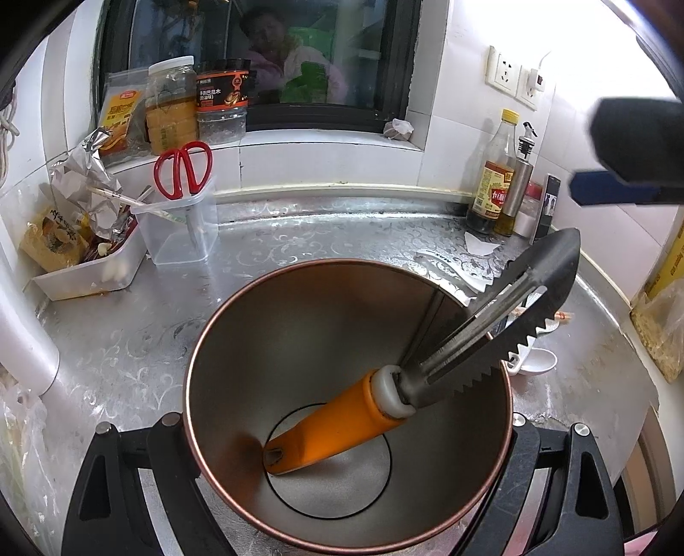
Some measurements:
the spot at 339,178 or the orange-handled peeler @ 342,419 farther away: The spot at 339,178.
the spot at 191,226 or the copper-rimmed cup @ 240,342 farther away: The spot at 191,226.
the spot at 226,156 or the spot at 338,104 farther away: The spot at 338,104.
